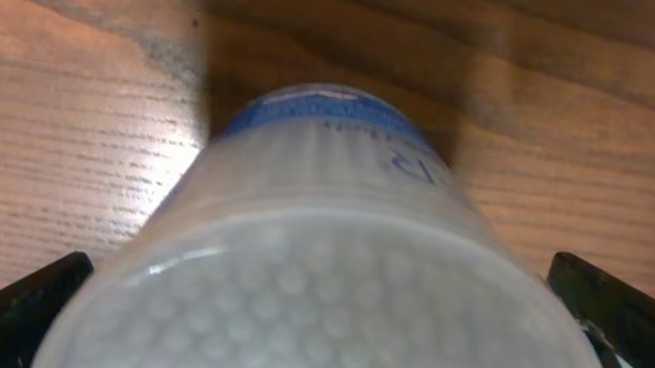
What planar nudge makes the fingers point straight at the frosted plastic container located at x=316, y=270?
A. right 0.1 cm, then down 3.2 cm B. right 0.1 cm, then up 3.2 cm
B.
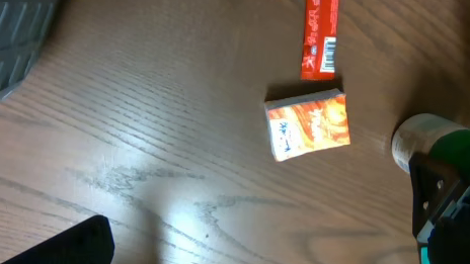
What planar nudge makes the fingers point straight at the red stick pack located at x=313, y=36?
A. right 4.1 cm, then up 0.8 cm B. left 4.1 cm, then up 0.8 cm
A.
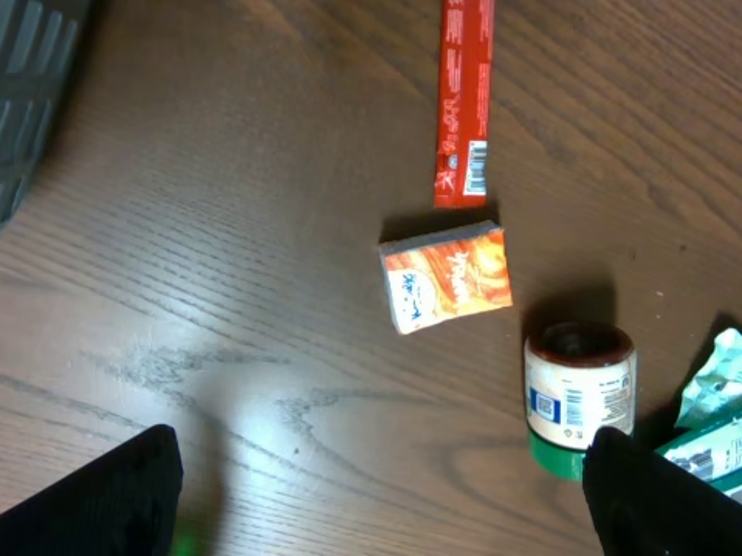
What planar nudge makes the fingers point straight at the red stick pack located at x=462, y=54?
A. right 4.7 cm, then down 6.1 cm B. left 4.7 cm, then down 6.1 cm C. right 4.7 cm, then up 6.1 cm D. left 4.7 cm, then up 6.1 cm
C.
